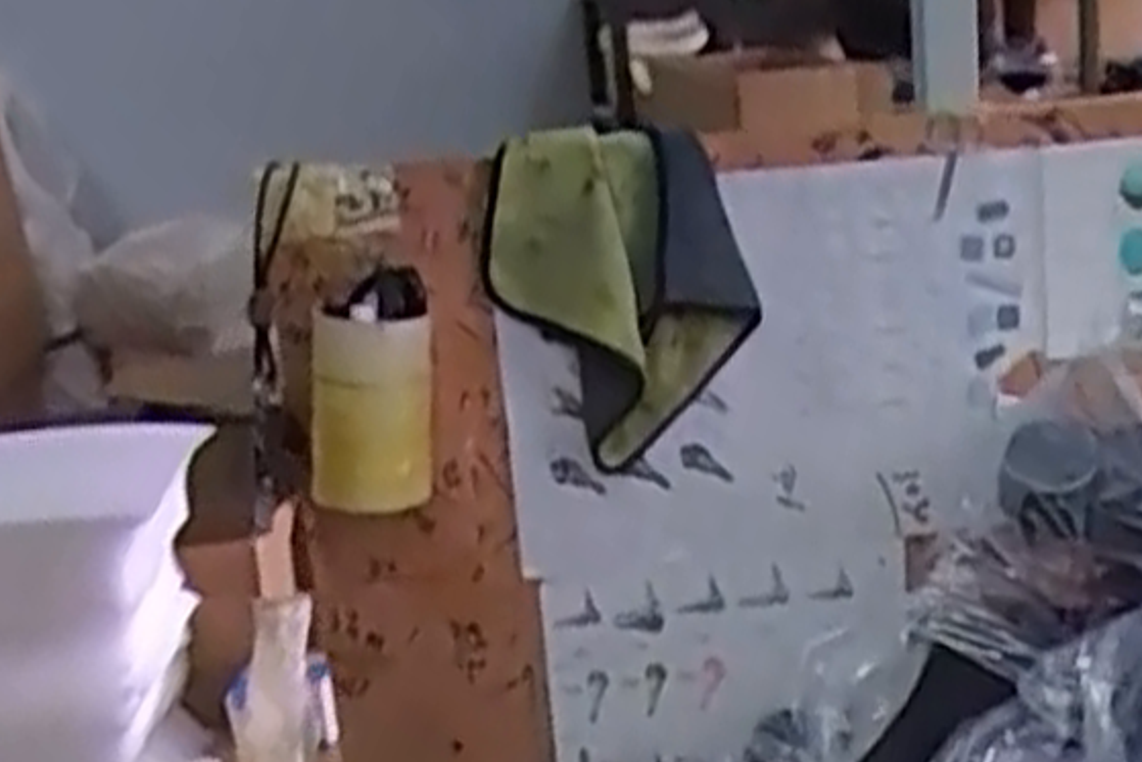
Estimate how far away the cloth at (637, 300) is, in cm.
118.8
